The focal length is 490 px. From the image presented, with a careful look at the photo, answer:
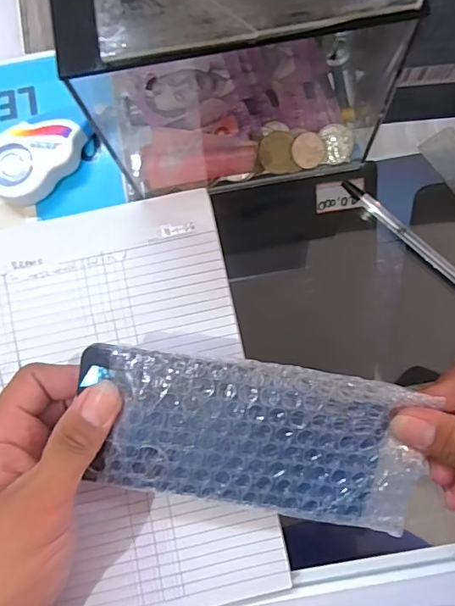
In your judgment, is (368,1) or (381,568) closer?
(368,1)

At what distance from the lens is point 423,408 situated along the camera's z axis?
245 millimetres

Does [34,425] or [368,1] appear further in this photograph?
[34,425]

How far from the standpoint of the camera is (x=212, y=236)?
31.9cm

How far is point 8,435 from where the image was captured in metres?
0.240

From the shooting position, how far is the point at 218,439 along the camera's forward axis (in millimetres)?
251

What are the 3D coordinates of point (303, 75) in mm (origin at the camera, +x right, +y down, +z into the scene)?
(45, -133, 288)

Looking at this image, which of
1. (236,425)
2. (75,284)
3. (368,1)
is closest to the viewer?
(368,1)

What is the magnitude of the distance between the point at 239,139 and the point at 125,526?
248 millimetres

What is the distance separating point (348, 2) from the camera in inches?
7.62

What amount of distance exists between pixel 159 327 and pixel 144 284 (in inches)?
1.18

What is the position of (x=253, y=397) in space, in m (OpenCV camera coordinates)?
(0.014, 0.049, 0.247)

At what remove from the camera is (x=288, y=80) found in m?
0.292

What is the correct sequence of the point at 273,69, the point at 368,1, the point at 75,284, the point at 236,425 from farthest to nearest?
1. the point at 75,284
2. the point at 273,69
3. the point at 236,425
4. the point at 368,1

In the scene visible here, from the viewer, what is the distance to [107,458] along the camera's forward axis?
0.838ft

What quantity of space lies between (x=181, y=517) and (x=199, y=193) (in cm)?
20.0

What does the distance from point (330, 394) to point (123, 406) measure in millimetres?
106

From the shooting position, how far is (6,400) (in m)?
0.251

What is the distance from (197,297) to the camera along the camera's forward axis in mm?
315

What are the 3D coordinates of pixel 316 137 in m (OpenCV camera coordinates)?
(0.058, -0.106, 0.314)

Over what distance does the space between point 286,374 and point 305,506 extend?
7.5 cm

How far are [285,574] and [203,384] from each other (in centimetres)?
12.8

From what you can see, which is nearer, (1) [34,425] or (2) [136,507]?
(1) [34,425]
